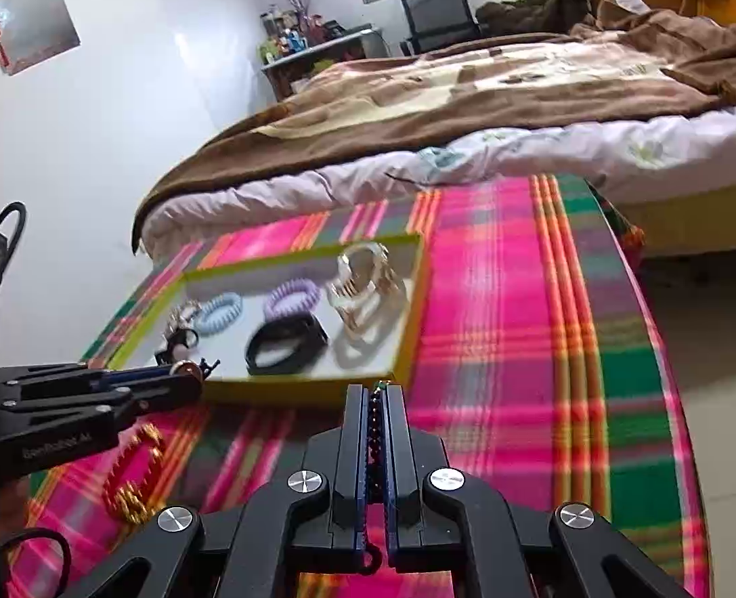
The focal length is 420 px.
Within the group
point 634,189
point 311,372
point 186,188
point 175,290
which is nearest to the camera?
point 311,372

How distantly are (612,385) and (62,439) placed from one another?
10.82 inches

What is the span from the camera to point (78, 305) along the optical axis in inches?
51.35

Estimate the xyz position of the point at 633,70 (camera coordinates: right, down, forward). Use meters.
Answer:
(0.757, -0.647, 0.877)

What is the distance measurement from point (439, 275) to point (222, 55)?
2.430 m

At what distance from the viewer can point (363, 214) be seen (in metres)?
0.476

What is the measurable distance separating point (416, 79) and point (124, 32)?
4.718 ft

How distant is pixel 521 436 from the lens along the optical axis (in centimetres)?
20.5

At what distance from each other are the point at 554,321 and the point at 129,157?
184.0 centimetres

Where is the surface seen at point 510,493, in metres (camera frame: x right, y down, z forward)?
(0.071, 0.096, 0.182)

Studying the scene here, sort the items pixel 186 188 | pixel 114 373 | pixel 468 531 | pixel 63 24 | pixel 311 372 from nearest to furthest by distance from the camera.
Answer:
pixel 468 531, pixel 114 373, pixel 311 372, pixel 186 188, pixel 63 24

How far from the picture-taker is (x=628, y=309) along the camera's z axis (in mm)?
242

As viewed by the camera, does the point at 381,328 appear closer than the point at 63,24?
Yes

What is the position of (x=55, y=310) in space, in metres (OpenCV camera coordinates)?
(-1.139, 0.046, 1.207)

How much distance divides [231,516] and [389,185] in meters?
0.694

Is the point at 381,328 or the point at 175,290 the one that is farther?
the point at 175,290

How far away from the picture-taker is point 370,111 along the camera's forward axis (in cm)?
106.5

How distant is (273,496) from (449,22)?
2.877m

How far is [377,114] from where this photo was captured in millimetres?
1024

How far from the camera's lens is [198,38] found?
73.88 inches

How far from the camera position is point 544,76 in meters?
0.968

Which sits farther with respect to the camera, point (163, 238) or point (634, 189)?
point (163, 238)

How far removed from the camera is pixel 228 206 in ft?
2.767
